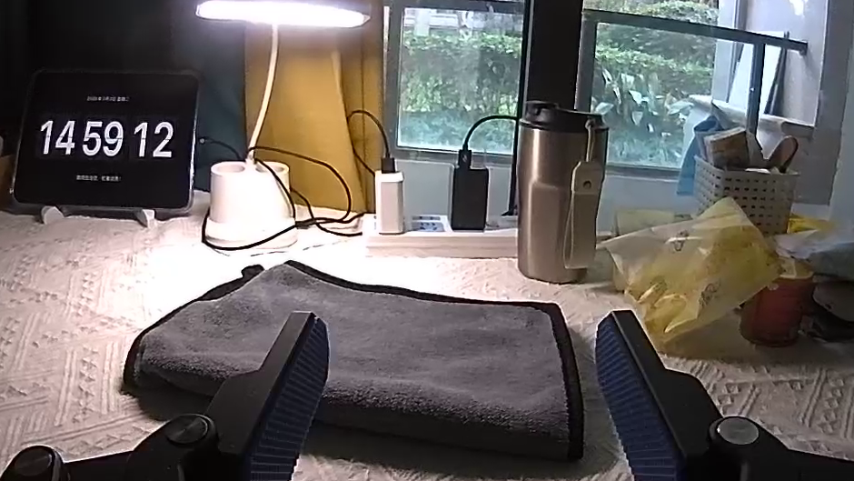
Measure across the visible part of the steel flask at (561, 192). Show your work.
Physical size: about 8.0 cm
Edges: (517, 191), (600, 194)
Apparent size = sqrt((600 - 517)^2 + (194 - 191)^2) = 83 px
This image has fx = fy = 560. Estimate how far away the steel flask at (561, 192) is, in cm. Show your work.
Distance = focal length * physical size / apparent size = 560 * 8.0 / 83 = 54.0 cm
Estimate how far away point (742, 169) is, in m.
0.54
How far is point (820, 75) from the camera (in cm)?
194.2
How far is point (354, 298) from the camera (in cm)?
44.9
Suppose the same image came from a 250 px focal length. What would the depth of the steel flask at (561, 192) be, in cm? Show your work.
Distance = focal length * physical size / apparent size = 250 * 8.0 / 83 = 24.1 cm
